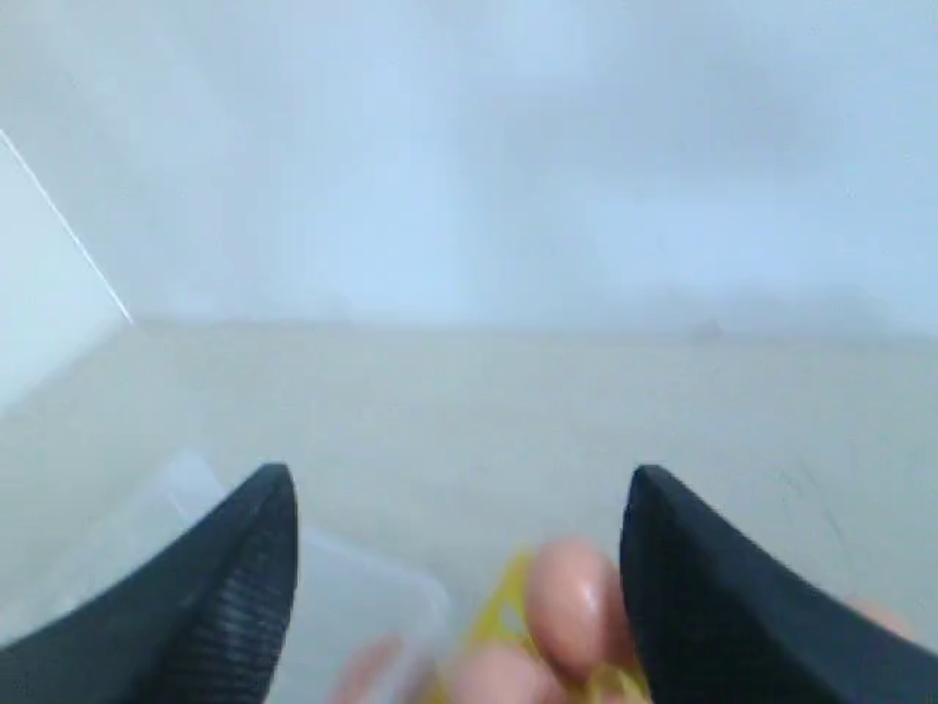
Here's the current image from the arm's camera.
**Horizontally speaking, does the yellow tray at (x=610, y=681) need to move left or right to be in the middle of the image?**
Left.

**Are the fingers to the right of the brown egg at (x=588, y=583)? True or false?**
False.

